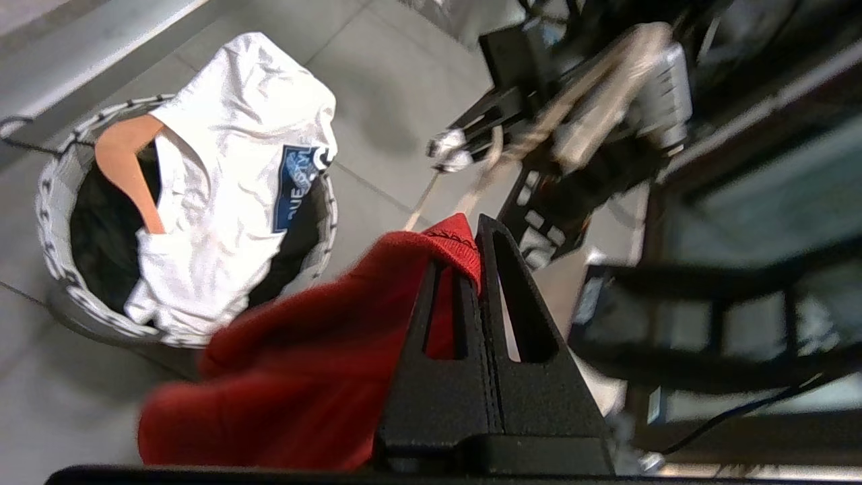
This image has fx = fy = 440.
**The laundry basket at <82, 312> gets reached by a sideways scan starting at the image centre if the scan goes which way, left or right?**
left

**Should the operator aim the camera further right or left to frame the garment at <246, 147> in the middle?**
left

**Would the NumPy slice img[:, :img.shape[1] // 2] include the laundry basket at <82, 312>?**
yes

